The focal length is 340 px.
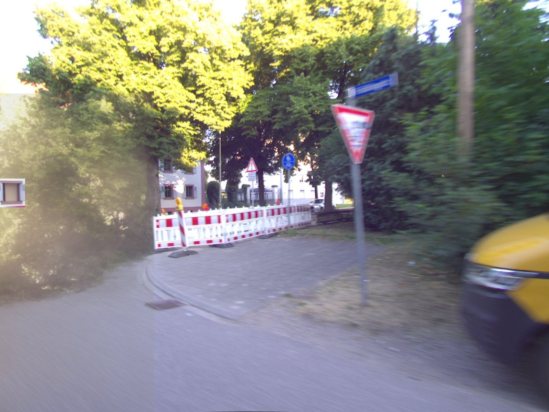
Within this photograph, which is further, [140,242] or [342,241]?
[140,242]

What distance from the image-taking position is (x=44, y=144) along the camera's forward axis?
18925 mm

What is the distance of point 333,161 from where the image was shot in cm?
1280

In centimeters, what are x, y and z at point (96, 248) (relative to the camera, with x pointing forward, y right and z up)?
(1149, -618, -143)

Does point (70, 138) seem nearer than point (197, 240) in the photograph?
No

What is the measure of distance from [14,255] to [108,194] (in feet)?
78.6

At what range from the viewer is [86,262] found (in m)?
8.88

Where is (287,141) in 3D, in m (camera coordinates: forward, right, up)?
(34.96, 1.29, 6.40)

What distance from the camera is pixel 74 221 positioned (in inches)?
610

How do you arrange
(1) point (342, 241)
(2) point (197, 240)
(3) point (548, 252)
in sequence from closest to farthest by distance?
(3) point (548, 252) → (1) point (342, 241) → (2) point (197, 240)

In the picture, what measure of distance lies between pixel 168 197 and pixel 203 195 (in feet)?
16.8

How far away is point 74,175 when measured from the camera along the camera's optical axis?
30.1m

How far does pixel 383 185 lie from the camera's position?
10760mm

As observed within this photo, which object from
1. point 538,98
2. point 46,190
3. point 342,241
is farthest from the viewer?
point 46,190

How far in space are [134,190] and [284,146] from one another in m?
16.3

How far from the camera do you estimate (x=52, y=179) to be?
28622mm

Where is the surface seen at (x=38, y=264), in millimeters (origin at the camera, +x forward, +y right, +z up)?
(8679, -6267, -1507)

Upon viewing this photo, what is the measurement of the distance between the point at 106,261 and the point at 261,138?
26.2m

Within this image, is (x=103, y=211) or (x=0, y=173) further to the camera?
(x=103, y=211)

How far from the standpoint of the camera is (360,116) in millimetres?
4673

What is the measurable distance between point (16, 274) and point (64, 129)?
13.6 metres

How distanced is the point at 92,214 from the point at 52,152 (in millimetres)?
13691

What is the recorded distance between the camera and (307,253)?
901 cm
